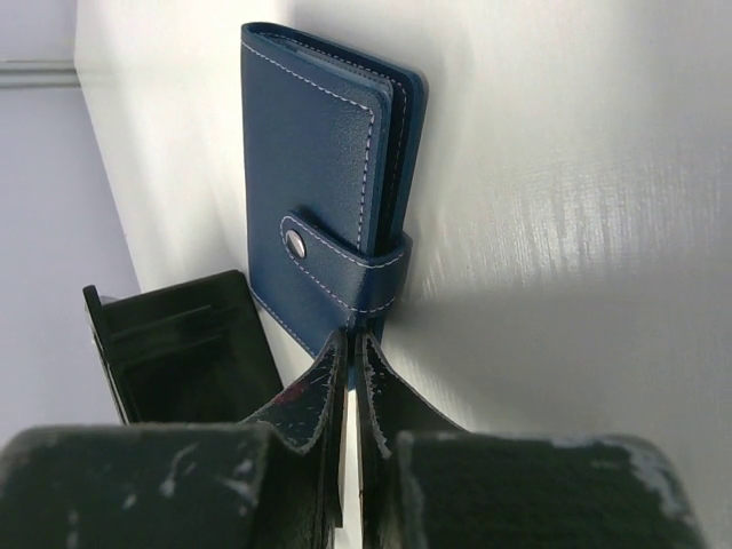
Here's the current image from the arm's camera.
Measured point to point, the surface at [645, 411] and the surface at [374, 22] are 4.3 inches apart.
From the viewpoint of this photo, the surface at [269, 78] is 5.3 inches away.
Of the surface at [645, 411] and the surface at [374, 22], the more distant from the viewpoint is the surface at [374, 22].
